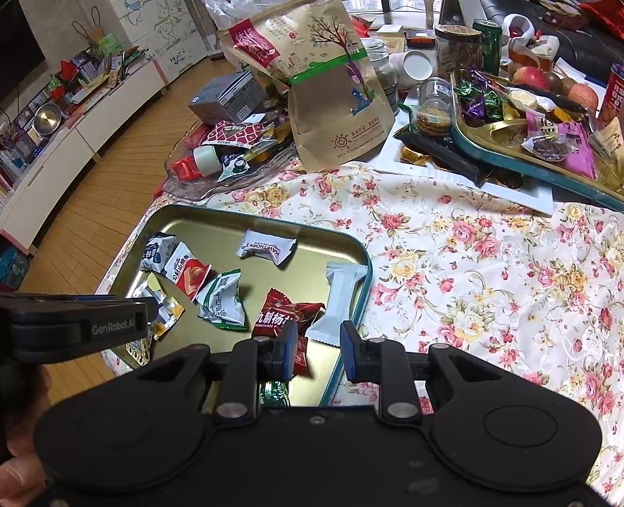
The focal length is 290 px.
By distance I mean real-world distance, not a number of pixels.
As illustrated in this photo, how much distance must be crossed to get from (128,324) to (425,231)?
0.28 meters

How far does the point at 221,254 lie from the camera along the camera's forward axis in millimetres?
331

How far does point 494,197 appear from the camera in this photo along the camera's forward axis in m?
0.27

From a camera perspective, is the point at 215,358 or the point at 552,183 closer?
the point at 215,358

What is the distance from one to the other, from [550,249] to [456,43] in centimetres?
34.3

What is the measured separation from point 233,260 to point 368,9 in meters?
2.73

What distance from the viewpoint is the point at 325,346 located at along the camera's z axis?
25.3 centimetres

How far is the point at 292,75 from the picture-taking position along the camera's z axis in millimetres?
286

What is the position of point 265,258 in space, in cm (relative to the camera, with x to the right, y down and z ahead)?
(-5.9, 0.3, 31.5)

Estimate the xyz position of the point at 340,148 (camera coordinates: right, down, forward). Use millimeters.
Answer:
(27, -135, 345)

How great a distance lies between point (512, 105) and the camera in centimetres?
27.0

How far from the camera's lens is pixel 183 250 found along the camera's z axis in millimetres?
336

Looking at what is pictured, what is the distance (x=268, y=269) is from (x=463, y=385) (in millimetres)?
262

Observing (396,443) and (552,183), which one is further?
(552,183)

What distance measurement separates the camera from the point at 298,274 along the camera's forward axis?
0.974ft

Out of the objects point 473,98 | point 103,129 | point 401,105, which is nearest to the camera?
point 473,98

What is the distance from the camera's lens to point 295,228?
0.30 metres
